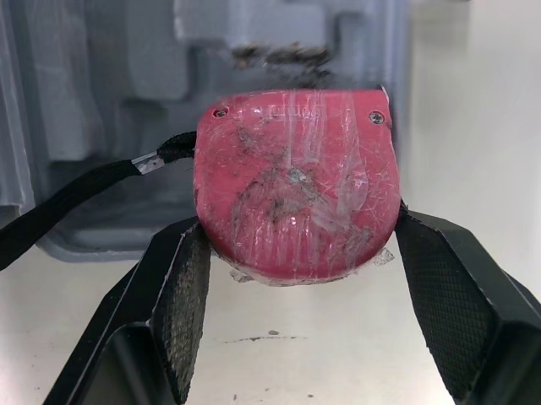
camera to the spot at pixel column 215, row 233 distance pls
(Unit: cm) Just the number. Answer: 8
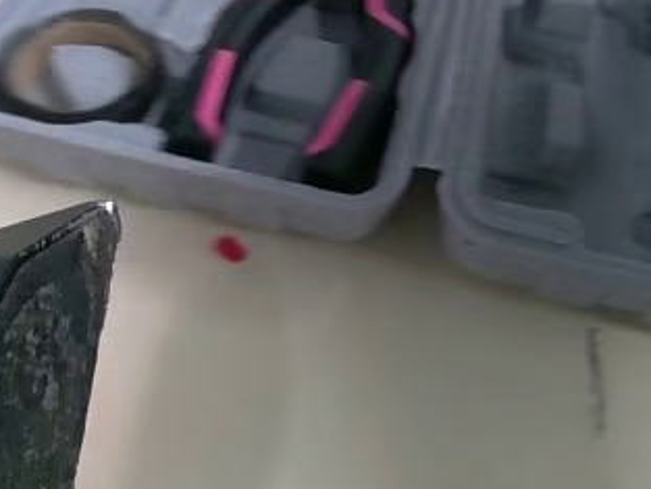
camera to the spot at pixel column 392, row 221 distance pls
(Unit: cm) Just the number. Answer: 20
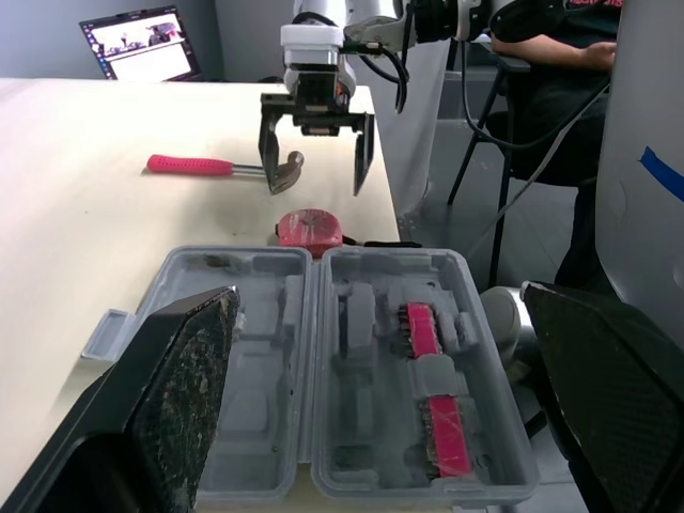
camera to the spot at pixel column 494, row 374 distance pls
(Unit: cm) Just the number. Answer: 27
